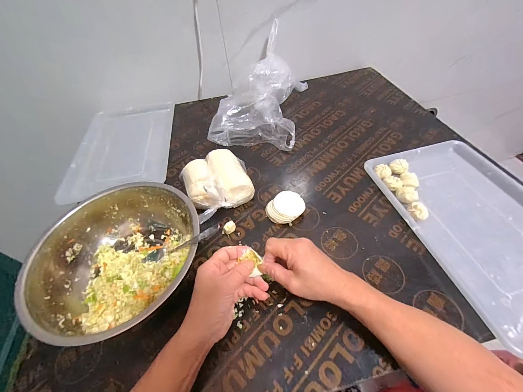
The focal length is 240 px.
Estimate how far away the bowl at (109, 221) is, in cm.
38.4
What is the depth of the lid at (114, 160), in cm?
63.8
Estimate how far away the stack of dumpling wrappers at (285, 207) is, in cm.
46.4
